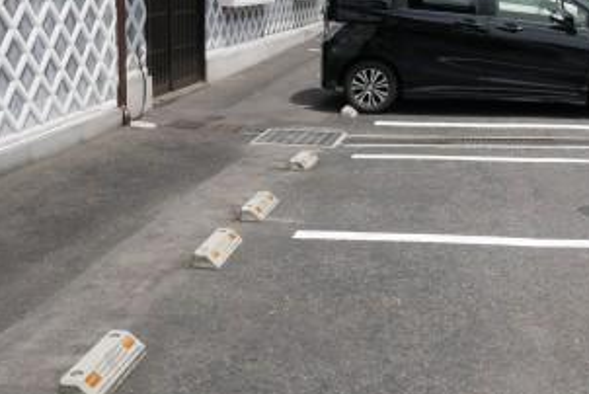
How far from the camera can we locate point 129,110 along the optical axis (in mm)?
10824

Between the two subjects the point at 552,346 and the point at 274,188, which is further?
the point at 274,188

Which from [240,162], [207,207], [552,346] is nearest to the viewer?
[552,346]

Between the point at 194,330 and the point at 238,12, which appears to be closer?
the point at 194,330

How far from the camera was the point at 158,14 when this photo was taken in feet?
39.4

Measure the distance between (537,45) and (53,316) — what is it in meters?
7.53

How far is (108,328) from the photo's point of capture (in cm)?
502

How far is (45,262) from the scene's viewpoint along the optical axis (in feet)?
20.1

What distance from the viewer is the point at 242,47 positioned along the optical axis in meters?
15.5

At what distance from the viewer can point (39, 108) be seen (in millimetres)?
8962

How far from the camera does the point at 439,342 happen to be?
4754 mm

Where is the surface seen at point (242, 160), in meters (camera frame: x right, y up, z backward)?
(-0.46, 0.33, -9.08)

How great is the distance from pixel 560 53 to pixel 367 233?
5.49 metres

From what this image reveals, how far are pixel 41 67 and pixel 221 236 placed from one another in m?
3.42

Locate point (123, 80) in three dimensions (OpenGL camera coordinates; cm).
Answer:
(-179, 123, -1067)

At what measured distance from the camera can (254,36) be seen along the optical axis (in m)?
16.5

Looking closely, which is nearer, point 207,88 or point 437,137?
point 437,137

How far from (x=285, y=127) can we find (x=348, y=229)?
4.20 metres

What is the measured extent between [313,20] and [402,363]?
1778 cm

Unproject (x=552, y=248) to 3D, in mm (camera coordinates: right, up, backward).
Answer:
(1646, -333, -6266)

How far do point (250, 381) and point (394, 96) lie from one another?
7679 mm

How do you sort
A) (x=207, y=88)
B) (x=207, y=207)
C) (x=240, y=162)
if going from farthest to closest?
(x=207, y=88), (x=240, y=162), (x=207, y=207)

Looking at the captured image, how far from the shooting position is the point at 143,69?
11.3 meters
